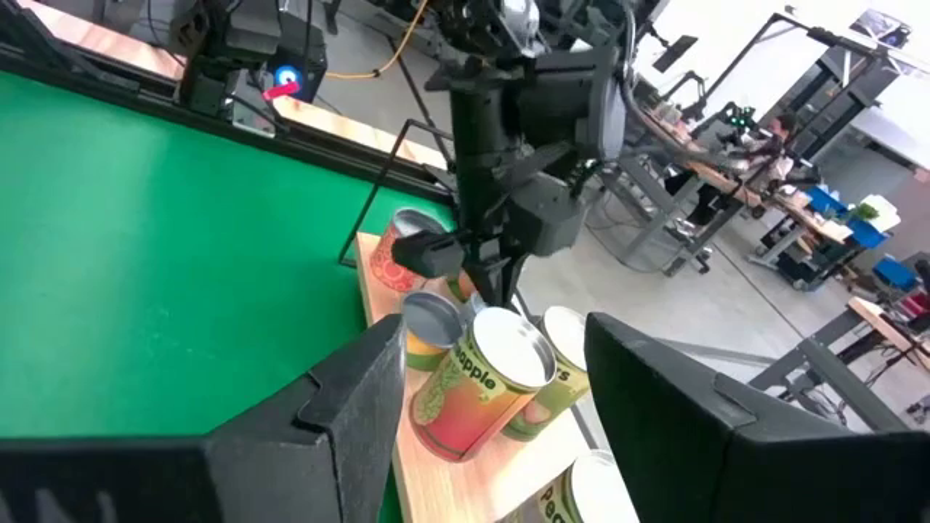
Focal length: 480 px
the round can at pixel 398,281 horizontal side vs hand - Left
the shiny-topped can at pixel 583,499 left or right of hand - Right
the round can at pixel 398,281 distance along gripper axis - 32.4 centimetres
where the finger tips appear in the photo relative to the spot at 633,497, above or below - Above
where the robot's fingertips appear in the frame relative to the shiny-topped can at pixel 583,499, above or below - Above
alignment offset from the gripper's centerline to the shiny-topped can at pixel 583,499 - 5.5 centimetres right, then 15.7 centimetres down
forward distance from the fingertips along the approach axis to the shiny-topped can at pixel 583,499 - 10.0 centimetres
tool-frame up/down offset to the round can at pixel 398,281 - 12.3 centimetres down
